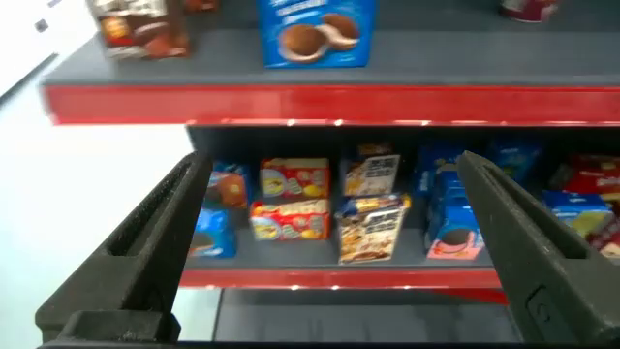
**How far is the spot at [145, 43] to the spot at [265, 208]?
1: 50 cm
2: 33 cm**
2: 33 cm

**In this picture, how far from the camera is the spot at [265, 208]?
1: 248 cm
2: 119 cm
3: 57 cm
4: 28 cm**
3: 57 cm

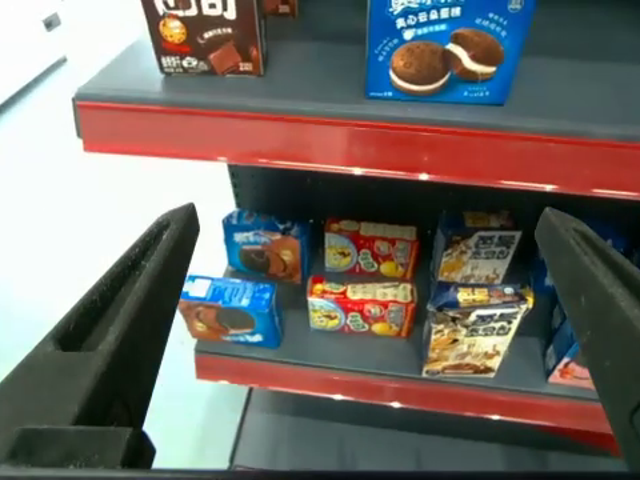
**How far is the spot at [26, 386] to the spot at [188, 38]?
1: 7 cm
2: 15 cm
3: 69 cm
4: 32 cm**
4: 32 cm

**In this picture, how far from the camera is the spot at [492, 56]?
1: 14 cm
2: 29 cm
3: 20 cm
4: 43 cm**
2: 29 cm

